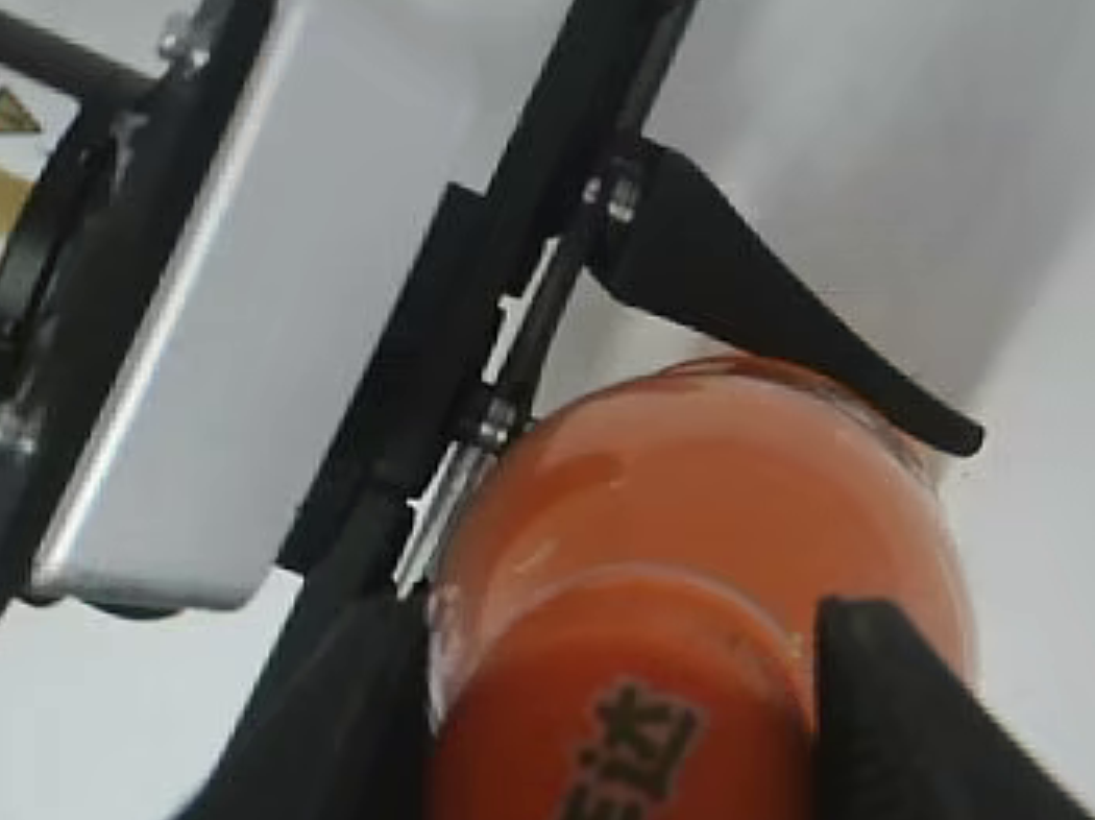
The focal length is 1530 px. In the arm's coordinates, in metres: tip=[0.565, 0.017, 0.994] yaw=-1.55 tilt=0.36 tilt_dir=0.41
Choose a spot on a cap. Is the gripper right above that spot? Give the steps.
Cap: at (614, 818)
Spot straight below the gripper: (628, 724)
Gap right in the image ≈ 0.000 m
Gap up in the image ≈ -0.004 m
Image right, in the arm's axes = (cos(yaw), sin(yaw)) = (cos(-1.55), sin(-1.55)) = (0.021, -1.000)
Image up, in the arm's axes = (-sin(yaw), cos(yaw)) = (1.000, 0.021)
Move = gap right * image right + gap up * image up = 0.000 * (0.021, -1.000) + (-0.004) * (1.000, 0.021) = (-0.004, 0.000) m
Target = tip + move = (0.565, 0.017) + (-0.004, 0.000) = (0.561, 0.017) m
Distance to move = sqrt((-0.004)^2 + 0.000^2) = 0.004 m
Lined up (within 0.02 m)? 0.004 < 0.02, so yes
